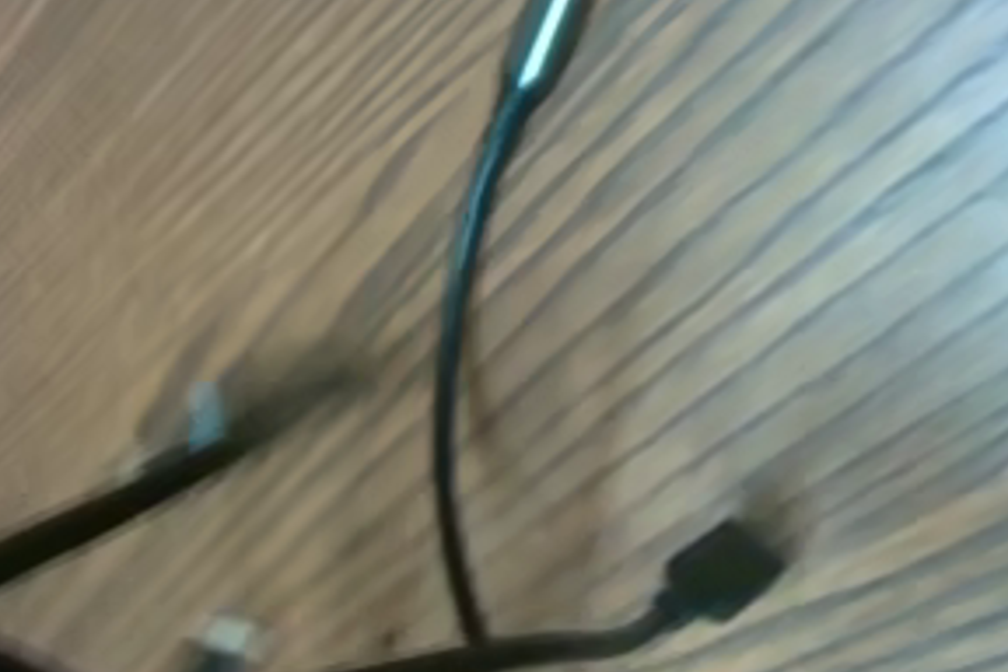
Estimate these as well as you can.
how wide would u say the black plug near (x=726, y=568) is
(Unit: m)

It measures about 0.017 m.

Determine the length of the black plug near (x=726, y=568). (Unit: m)

Somewhere around 0.024 m.

